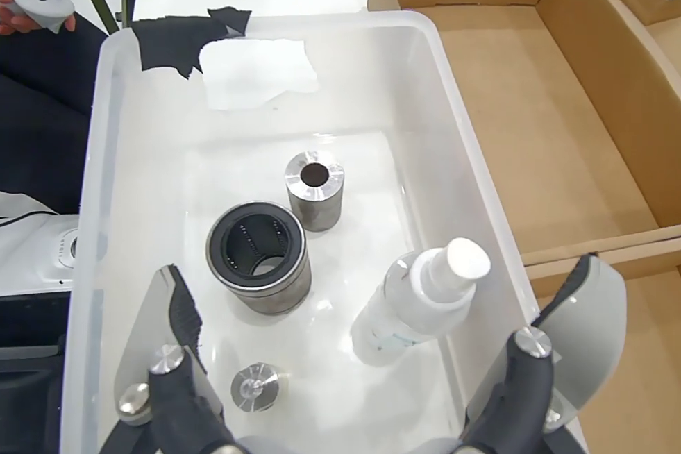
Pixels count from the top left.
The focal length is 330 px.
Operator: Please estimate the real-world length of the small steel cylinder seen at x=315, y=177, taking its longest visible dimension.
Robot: Roughly 5.7 centimeters at its longest.
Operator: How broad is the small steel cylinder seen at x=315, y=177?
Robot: Looks like 3.5 centimeters.
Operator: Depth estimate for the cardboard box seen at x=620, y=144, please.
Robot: 30.3 centimeters or so.
